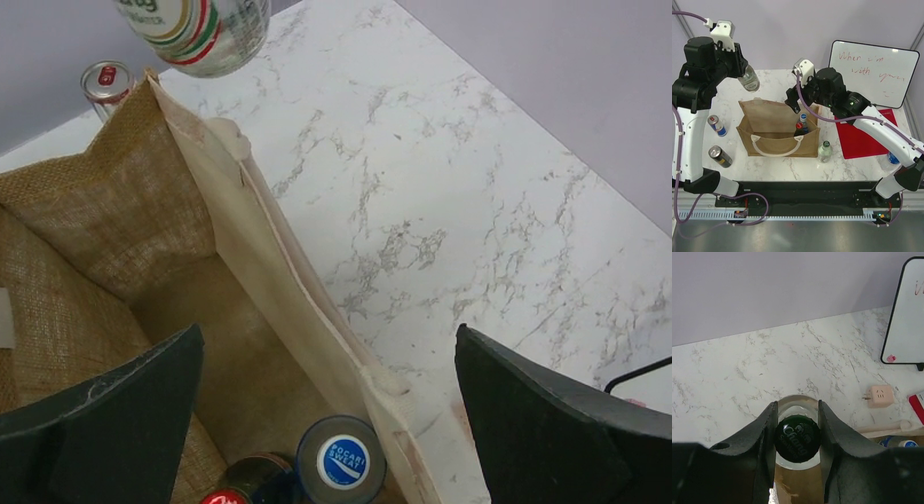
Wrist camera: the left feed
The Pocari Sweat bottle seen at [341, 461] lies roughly 13.5 centimetres from the fingertips.
